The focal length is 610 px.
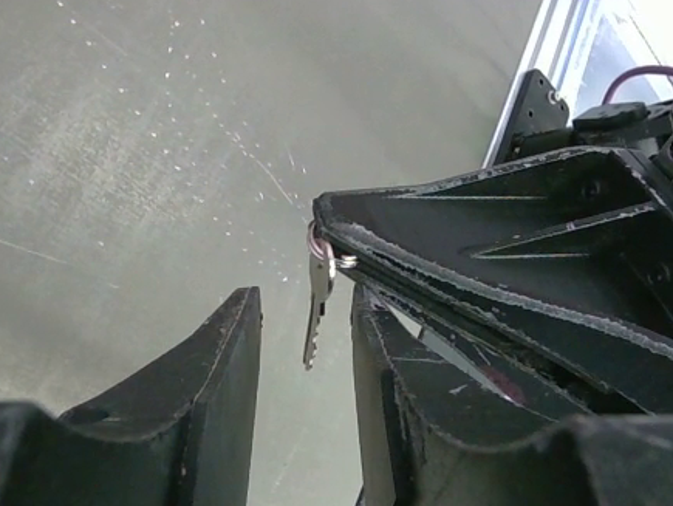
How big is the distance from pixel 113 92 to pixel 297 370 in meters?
0.21

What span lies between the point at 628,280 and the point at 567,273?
0.02 metres

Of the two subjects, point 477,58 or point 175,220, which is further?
point 477,58

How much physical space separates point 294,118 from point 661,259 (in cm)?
29.9

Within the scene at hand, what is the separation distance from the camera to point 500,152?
0.56m

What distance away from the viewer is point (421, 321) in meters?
0.14

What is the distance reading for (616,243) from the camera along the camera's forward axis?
15.4cm

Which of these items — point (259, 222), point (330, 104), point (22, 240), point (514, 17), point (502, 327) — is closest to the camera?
point (502, 327)

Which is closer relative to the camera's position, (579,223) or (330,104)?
(579,223)

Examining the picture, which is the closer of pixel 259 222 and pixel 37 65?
pixel 37 65

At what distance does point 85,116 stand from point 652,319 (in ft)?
0.94

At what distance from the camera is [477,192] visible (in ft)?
0.53

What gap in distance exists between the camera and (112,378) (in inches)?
12.88

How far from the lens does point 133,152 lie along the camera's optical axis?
336 mm

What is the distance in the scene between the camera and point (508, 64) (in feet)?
1.88

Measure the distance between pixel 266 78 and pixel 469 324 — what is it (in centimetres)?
29.7

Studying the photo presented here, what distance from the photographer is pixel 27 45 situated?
0.30 metres

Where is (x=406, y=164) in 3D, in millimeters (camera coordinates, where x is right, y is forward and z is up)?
(54, 480, 70)

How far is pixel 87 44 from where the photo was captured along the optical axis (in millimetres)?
319

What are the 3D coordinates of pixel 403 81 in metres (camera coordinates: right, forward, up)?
(0.053, 0.479, 0.137)

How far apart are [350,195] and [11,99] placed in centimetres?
23.0

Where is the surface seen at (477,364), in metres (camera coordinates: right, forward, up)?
(0.033, 0.144, -0.026)

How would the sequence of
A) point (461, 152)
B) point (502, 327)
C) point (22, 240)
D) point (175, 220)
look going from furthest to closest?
point (461, 152) → point (175, 220) → point (22, 240) → point (502, 327)
